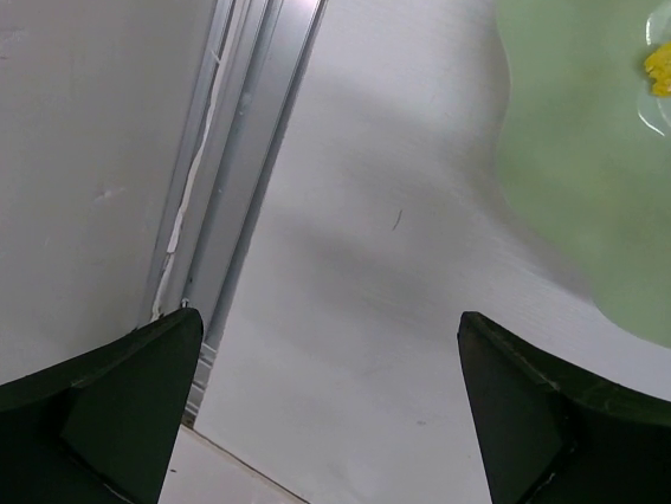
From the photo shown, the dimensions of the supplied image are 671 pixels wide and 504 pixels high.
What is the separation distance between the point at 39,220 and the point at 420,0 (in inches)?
9.33

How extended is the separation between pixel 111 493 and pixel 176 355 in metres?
0.042

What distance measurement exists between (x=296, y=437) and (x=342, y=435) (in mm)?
40

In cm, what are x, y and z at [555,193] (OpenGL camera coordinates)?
(8.7, 2.3, -18.2)

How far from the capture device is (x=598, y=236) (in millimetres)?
184

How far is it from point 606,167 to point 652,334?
0.238 ft

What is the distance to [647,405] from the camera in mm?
73

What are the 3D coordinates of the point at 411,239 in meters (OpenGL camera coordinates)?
(0.044, 0.007, -0.268)

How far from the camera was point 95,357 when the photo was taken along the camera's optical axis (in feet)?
0.335

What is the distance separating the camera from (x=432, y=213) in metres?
0.258

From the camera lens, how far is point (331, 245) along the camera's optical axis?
0.287 m

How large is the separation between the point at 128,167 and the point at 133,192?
0.023 meters

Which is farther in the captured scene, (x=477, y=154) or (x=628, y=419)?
(x=477, y=154)

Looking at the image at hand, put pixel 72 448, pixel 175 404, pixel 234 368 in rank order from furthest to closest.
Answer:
pixel 234 368 → pixel 175 404 → pixel 72 448

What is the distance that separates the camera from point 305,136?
0.269m

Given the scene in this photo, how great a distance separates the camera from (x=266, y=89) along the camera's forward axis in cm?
28.1

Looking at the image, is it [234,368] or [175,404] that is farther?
[234,368]

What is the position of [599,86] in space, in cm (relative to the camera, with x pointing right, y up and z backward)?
(11.2, 7.0, -19.6)

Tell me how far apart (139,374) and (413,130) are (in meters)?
0.188

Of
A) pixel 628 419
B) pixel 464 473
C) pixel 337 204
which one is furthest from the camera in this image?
pixel 464 473

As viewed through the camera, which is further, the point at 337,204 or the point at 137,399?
the point at 337,204

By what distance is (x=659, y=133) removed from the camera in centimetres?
20.4

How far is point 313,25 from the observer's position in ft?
0.829
